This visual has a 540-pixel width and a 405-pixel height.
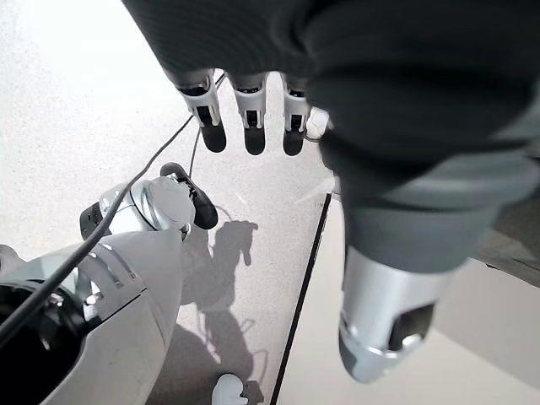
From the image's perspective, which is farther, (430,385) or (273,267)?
(273,267)

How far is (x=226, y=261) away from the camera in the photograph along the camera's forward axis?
0.79 m

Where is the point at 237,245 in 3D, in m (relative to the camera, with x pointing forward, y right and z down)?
(0.788, -0.084, 0.069)

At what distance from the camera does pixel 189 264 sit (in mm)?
757

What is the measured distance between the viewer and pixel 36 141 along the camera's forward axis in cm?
58.4

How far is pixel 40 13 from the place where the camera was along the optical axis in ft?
1.77

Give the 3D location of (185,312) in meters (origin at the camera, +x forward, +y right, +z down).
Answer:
(0.779, -0.238, 0.270)

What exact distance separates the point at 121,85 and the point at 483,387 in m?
0.89

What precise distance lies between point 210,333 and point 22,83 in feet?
2.53

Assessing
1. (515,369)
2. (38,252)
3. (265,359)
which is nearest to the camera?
(515,369)

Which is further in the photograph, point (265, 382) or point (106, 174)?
point (265, 382)

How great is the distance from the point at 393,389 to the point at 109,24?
3.185ft

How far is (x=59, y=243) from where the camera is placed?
639 mm

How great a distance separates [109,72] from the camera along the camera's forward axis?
599 millimetres

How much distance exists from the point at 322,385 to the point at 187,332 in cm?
41.5

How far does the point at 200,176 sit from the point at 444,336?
0.64 metres

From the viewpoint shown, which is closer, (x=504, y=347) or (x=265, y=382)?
(x=504, y=347)

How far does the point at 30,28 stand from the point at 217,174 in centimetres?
47.6

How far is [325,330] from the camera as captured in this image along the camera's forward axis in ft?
2.44

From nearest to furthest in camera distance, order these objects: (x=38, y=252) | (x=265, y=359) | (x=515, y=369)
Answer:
(x=515, y=369) → (x=38, y=252) → (x=265, y=359)

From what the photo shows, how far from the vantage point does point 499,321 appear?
377 mm

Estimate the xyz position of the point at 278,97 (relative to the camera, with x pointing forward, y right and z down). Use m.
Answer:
(0.739, 0.037, -0.354)

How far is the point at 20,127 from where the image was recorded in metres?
0.57
